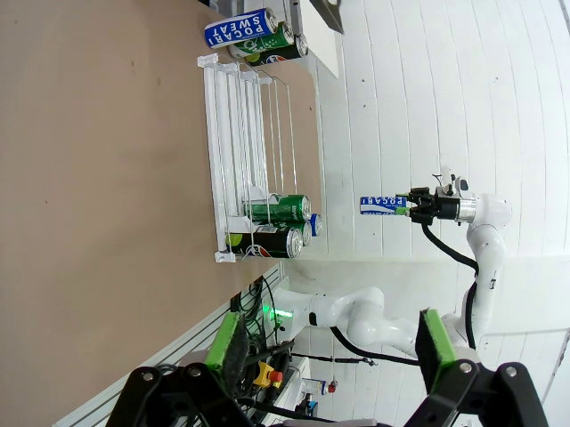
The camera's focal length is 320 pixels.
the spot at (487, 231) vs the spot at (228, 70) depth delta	0.16 m
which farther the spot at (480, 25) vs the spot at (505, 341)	The spot at (505, 341)
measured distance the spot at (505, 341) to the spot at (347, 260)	1.33 m
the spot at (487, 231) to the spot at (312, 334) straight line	1.80 m
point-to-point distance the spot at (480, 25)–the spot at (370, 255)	1.74 m
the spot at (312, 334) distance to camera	2.31 m
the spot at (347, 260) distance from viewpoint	2.20 m
